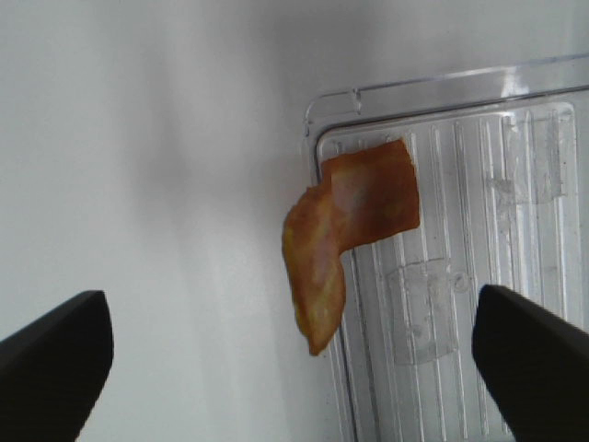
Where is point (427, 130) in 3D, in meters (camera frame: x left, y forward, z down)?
(-0.063, 0.213, -0.033)

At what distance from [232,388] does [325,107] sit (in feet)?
0.48

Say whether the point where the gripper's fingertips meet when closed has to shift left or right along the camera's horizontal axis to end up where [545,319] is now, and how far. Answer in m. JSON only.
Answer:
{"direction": "right", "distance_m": 0.054}

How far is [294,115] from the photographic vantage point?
21.1 centimetres

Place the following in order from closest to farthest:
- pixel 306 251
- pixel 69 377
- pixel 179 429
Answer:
1. pixel 69 377
2. pixel 306 251
3. pixel 179 429

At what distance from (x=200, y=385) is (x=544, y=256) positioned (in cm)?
18.2

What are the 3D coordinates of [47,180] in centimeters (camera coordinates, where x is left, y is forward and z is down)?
(11.3, 21.0, -0.9)

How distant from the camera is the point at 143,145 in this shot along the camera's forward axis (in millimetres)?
210

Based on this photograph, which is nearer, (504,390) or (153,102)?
(504,390)

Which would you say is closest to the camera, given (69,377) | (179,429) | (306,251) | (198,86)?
(69,377)

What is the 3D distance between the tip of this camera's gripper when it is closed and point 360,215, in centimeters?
10.0

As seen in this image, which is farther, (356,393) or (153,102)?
(356,393)

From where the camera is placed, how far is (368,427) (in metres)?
0.23

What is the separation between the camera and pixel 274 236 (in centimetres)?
21.8

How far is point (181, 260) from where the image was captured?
0.716 feet

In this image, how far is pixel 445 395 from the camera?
0.768ft

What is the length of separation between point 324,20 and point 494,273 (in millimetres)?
146

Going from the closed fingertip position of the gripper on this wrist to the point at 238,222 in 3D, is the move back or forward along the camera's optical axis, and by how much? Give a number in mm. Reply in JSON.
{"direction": "forward", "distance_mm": 96}

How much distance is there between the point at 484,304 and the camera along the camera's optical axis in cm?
11.6

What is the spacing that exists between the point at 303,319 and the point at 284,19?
13.9cm

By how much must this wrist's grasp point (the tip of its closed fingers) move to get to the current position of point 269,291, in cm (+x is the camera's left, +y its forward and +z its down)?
(1.2, 10.2, 1.3)

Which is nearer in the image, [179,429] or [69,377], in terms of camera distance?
[69,377]

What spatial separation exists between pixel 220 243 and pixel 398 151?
9.5cm

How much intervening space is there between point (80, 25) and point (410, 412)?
243 mm

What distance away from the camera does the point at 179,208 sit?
0.704ft

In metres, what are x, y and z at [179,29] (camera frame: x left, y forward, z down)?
(0.050, 0.203, -0.076)

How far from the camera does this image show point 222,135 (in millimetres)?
211
